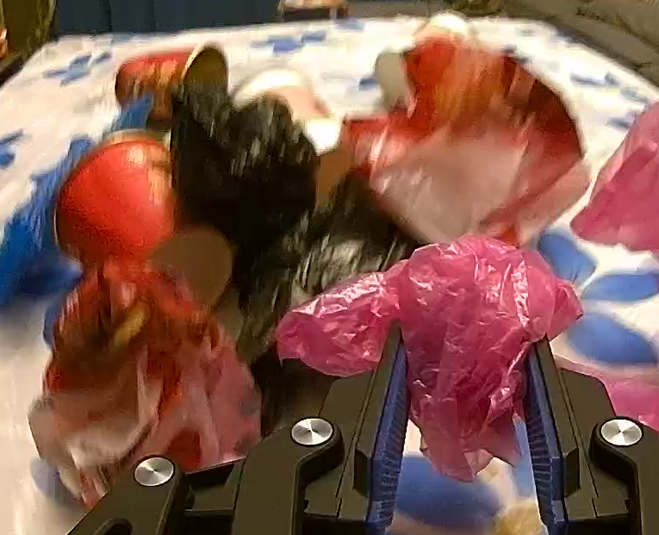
### If I'm looking through this camera, how far away is the small crumpled pink plastic bag located at (456, 320), in mm? Answer in a sentence.
Measured from the camera, the small crumpled pink plastic bag located at (456, 320) is 114 mm away.

### What's the depth to point (447, 228), in mm? Answer in a sentence.
The depth of point (447, 228) is 210 mm.

### Is point (132, 457) nearer to the point the photo was taken from than point (631, 195)? Return a boolean.
true

